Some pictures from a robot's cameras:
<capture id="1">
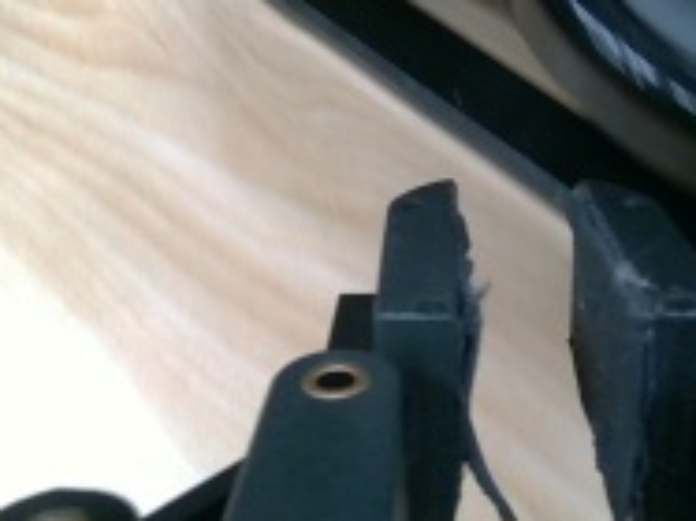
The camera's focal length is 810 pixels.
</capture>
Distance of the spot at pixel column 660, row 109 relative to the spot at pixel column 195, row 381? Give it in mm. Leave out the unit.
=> 161
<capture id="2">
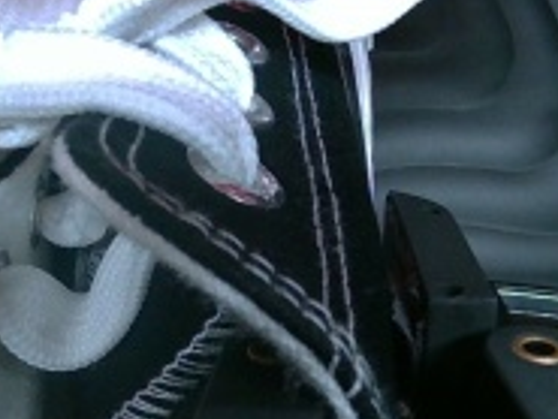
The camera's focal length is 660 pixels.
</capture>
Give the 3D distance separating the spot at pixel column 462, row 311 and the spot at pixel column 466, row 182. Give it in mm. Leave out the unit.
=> 153
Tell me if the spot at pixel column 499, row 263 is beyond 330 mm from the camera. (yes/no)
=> no
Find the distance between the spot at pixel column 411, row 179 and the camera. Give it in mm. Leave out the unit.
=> 225
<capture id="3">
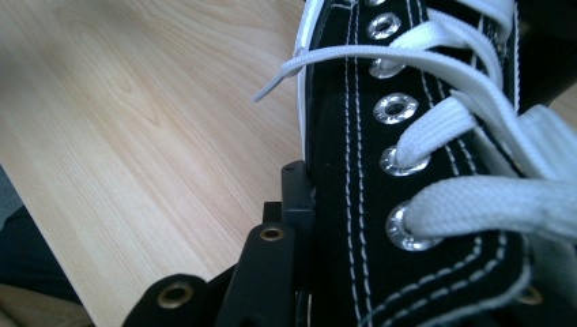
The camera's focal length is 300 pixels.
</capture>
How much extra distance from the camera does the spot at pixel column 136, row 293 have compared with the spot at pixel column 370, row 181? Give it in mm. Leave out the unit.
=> 135
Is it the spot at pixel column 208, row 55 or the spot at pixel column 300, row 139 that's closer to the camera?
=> spot at pixel column 300, row 139
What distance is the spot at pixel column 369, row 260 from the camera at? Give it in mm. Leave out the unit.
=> 63
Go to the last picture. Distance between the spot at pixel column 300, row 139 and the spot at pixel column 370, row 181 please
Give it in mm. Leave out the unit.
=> 158
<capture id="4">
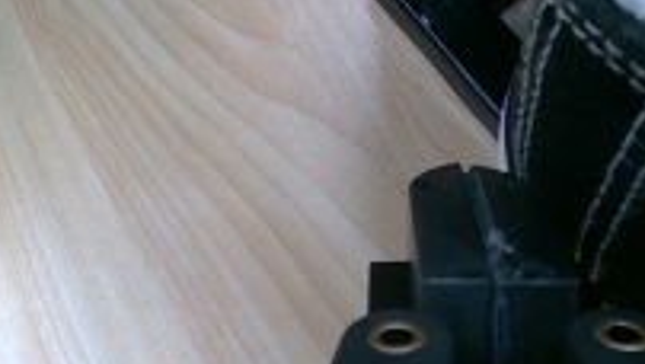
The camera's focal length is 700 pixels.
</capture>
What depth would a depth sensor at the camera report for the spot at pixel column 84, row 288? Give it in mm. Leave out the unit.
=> 236
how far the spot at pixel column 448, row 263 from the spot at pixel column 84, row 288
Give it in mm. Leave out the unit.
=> 181
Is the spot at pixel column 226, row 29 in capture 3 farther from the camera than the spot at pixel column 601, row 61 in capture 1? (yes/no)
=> yes
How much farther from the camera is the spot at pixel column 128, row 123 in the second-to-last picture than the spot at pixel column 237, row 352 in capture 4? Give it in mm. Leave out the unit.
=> 33
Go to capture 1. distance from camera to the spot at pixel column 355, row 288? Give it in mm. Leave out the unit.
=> 256
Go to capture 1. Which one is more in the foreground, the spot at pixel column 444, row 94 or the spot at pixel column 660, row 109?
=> spot at pixel column 660, row 109
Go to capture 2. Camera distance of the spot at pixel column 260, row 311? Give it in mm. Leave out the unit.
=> 72
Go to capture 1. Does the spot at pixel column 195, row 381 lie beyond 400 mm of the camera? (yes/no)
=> no
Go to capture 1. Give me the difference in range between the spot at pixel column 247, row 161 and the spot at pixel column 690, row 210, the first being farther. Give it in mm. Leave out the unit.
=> 51
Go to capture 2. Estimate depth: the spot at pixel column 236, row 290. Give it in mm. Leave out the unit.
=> 72
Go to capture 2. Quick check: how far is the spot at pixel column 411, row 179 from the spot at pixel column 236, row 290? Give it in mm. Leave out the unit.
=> 162
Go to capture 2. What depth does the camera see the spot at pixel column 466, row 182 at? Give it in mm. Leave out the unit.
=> 225
